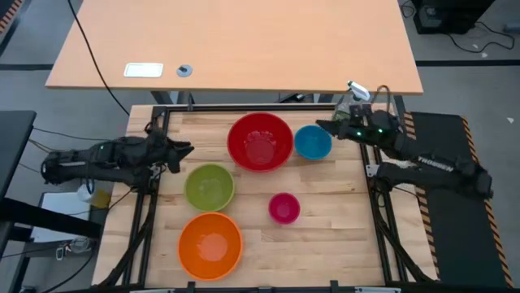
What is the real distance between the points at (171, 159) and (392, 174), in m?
0.72
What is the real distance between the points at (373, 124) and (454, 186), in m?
0.32
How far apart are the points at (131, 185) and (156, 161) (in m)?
0.20
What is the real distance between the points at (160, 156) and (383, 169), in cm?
75.2
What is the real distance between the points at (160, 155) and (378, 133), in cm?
63.9
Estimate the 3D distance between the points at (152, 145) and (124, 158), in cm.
8.8
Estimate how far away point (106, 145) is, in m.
0.72
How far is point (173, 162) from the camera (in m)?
0.74
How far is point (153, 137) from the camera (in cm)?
76.3
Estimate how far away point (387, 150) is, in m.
0.75
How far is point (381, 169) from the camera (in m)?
0.93
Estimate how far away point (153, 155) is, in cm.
76.8
